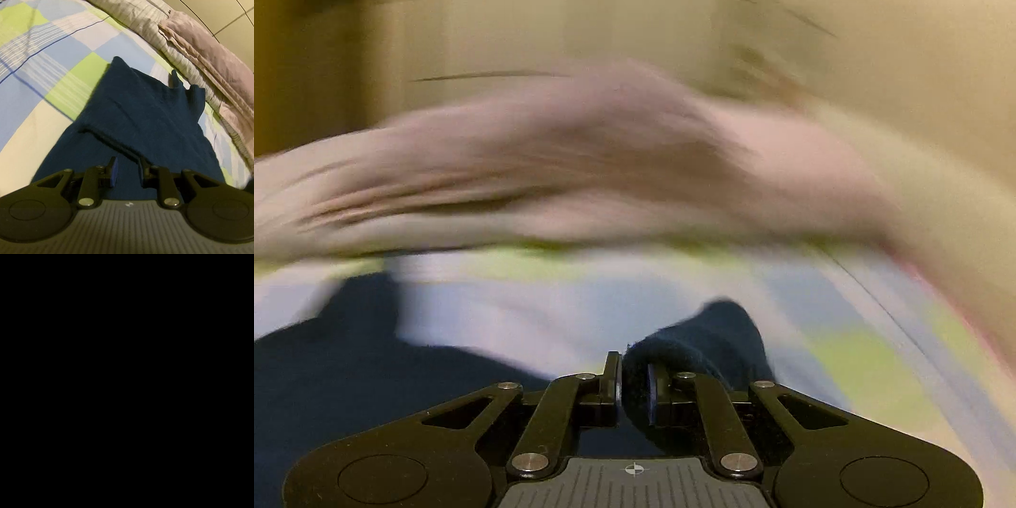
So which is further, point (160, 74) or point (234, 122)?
Point (234, 122).
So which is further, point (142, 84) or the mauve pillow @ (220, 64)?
The mauve pillow @ (220, 64).
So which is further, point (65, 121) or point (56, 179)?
Point (65, 121).
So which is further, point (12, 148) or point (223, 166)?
Point (223, 166).
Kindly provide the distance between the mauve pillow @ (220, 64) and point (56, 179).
Around 62.3 cm.
